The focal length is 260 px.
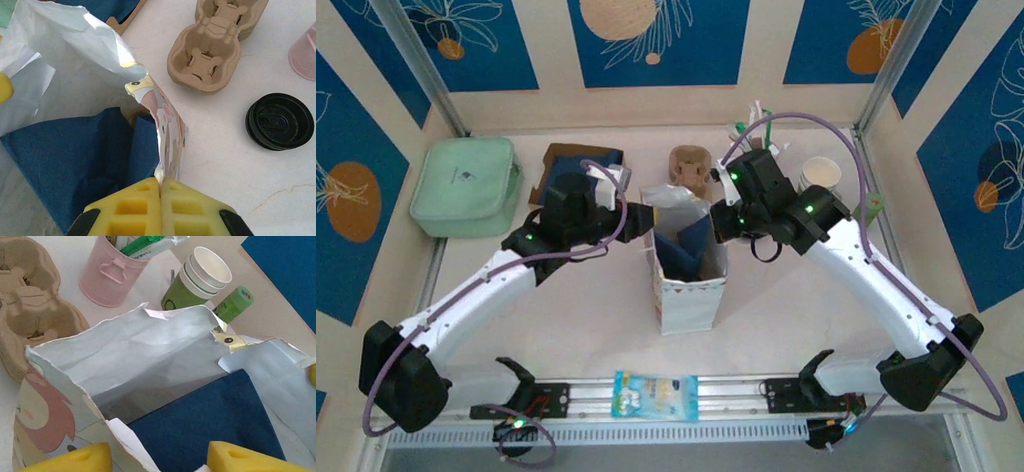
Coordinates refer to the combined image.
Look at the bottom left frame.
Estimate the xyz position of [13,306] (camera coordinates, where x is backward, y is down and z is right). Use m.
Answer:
(-0.296, -0.055, -0.167)

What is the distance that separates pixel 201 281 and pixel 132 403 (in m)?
0.32

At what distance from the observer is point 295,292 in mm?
627

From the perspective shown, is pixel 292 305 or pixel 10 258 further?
pixel 292 305

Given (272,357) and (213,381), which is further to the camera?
(213,381)

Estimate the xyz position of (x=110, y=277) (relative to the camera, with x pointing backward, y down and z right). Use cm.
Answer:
(-42.1, -12.3, -7.6)

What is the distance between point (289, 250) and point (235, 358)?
563 millimetres

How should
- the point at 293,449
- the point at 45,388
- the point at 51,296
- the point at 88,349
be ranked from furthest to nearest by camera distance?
1. the point at 51,296
2. the point at 293,449
3. the point at 88,349
4. the point at 45,388

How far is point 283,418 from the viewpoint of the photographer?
0.18 m

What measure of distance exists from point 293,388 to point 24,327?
0.30 metres

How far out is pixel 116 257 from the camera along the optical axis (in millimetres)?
395

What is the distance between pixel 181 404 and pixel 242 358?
0.06 m

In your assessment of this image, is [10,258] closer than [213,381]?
No

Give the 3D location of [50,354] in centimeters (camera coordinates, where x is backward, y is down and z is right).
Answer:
(-11.9, 0.0, -5.0)

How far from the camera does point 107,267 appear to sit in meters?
0.41

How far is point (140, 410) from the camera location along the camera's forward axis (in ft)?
0.68

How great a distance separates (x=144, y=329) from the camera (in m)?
0.14

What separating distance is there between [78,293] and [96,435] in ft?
1.33

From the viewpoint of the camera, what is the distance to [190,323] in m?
0.15

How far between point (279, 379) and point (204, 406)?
0.191 ft

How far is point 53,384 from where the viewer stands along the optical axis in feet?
0.34

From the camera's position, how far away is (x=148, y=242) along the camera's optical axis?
34.2 centimetres

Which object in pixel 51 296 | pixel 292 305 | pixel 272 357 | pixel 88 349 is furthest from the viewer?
pixel 292 305
